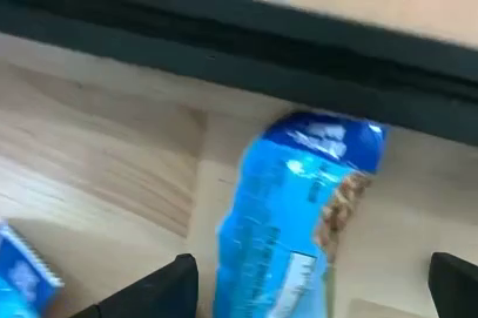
Query: If this photo were flipped horizontally, which side would the Quaker Chewy bar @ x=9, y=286 be on, right or left?
Result: Right.
Query: Suppose you stand behind the camera facing the same way. Which shoulder, right or left, is the Quaker Chewy bar closer to?
Result: Left.
